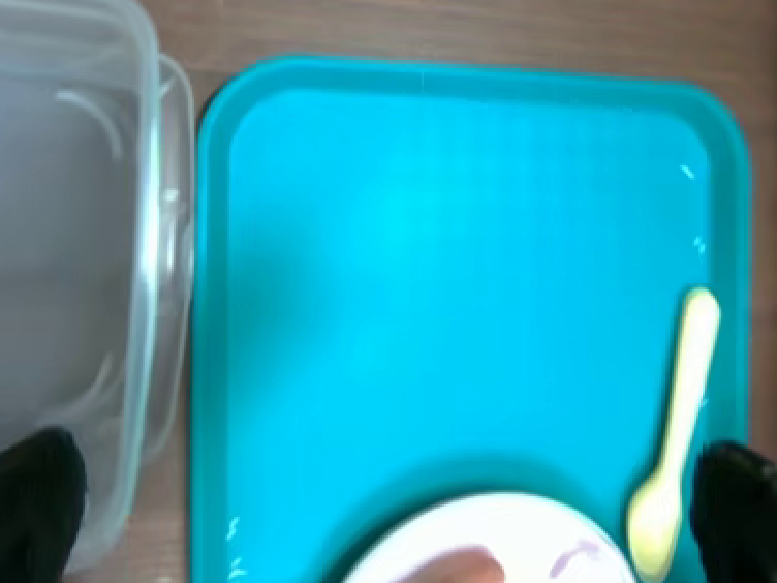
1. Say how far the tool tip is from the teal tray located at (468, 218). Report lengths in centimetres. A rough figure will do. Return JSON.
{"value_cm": 26}
